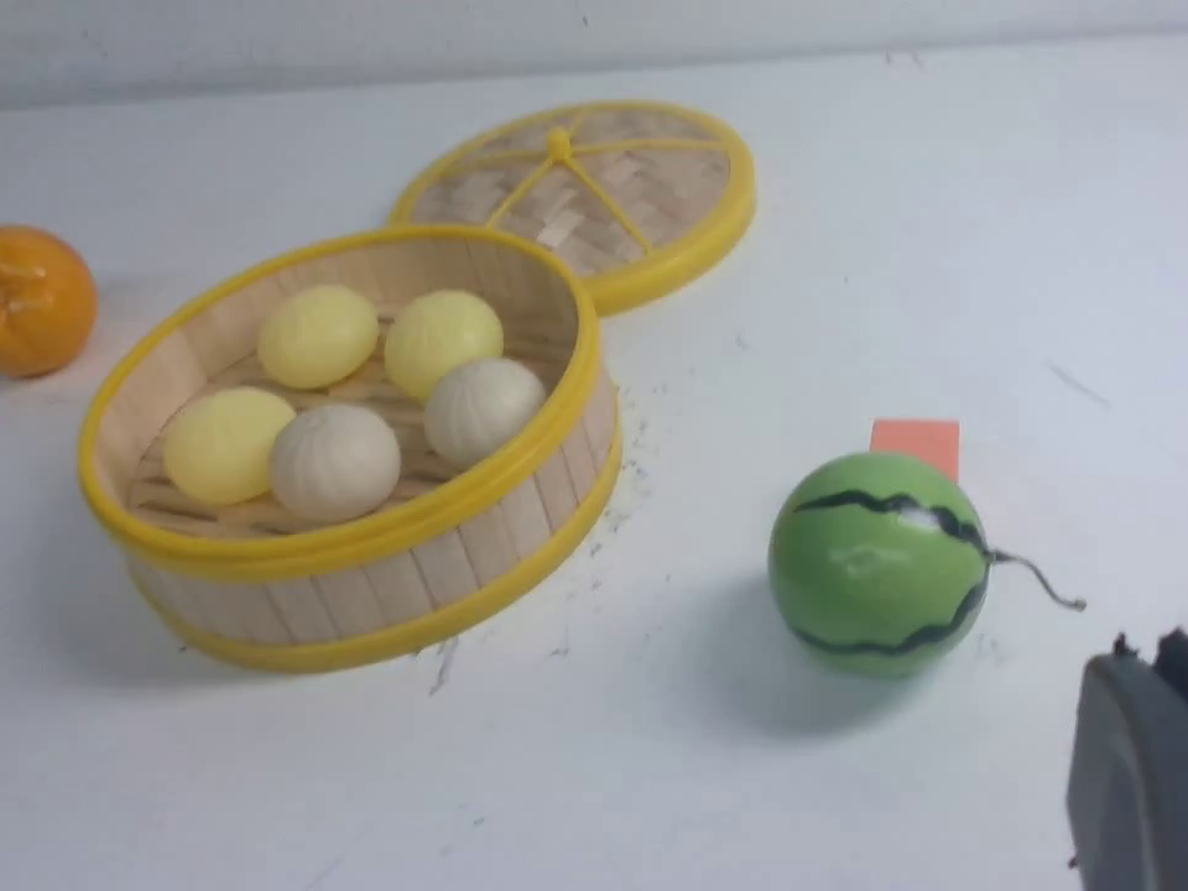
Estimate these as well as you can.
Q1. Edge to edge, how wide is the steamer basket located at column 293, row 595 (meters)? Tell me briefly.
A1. 0.200 metres, roughly.

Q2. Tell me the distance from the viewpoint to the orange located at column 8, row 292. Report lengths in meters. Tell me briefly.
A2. It's about 0.595 metres away.

